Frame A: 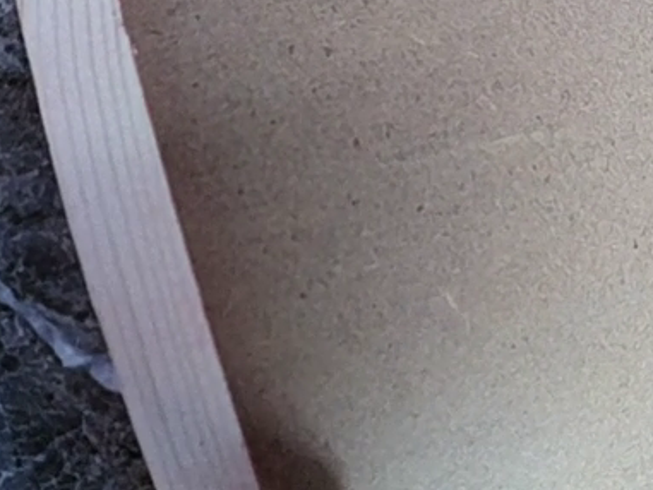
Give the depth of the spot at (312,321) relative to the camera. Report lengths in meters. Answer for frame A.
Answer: 0.097 m
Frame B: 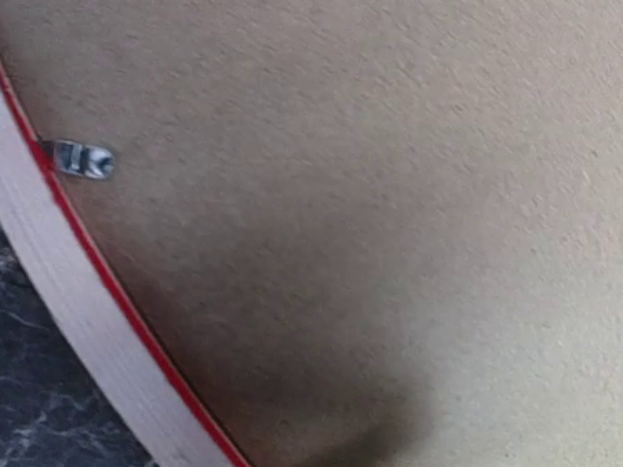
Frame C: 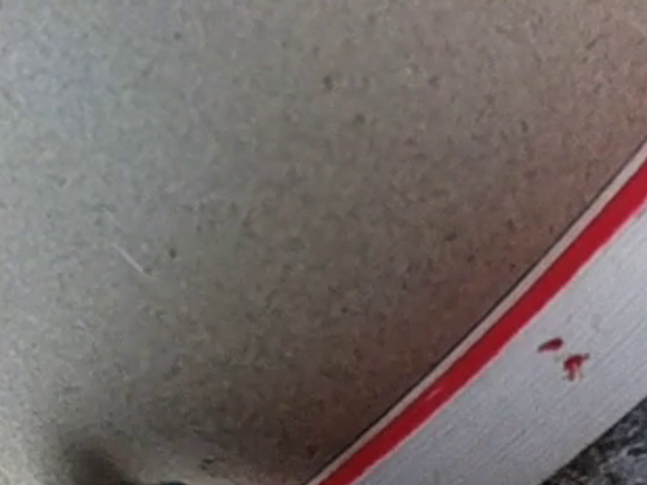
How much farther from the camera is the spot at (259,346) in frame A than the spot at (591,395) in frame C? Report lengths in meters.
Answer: 0.028 m
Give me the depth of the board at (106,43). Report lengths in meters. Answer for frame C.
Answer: 0.072 m
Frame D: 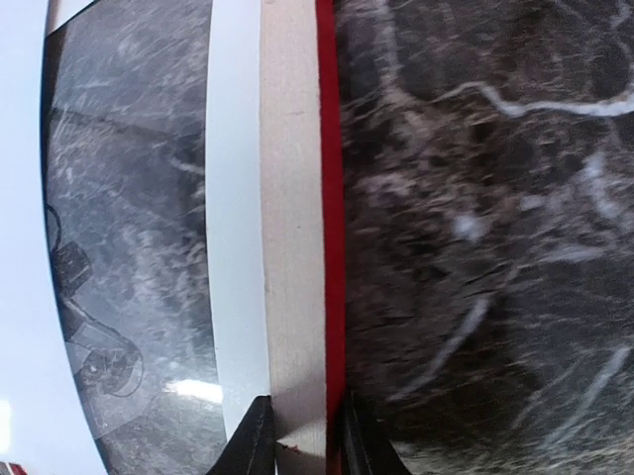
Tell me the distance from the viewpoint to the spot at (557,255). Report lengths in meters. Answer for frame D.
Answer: 0.075 m
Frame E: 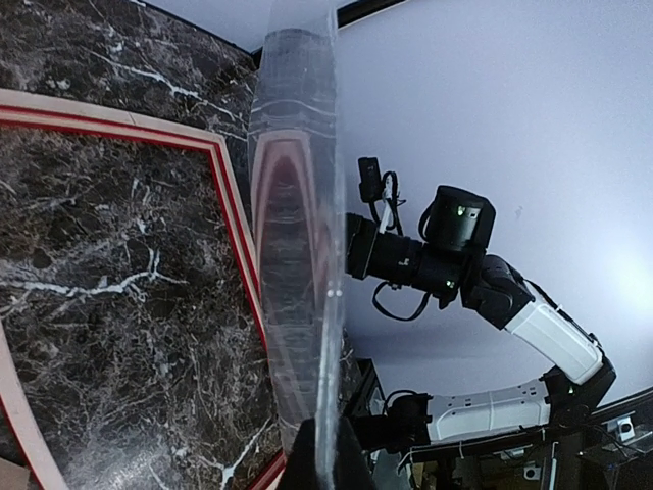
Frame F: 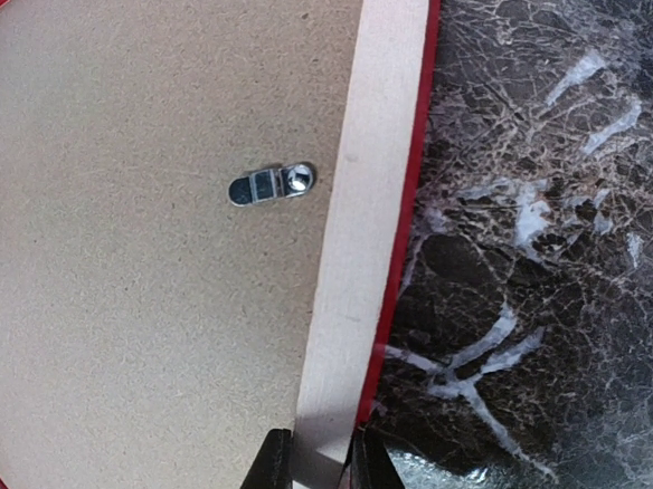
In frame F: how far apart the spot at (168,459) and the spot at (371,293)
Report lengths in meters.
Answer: 0.111 m
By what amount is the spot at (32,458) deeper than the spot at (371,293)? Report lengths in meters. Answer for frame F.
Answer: 0.090 m
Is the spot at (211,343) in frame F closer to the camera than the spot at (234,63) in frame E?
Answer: yes
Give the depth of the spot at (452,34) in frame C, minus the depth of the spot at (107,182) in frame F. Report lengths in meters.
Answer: -0.060 m
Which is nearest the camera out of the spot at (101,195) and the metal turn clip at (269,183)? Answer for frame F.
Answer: the metal turn clip at (269,183)
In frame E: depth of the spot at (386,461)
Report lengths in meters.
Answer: 0.662 m
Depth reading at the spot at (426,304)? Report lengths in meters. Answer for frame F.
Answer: 0.098 m
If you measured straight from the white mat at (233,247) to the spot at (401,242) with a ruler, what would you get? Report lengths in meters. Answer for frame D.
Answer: 0.049 m
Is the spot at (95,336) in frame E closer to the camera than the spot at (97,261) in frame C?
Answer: no
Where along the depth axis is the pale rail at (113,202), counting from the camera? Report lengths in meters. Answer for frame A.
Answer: 0.079 m
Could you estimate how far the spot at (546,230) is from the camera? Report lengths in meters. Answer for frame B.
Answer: 0.118 m
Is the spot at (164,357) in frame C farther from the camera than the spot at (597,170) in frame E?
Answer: no
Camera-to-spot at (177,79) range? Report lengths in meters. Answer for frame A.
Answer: 0.090 m
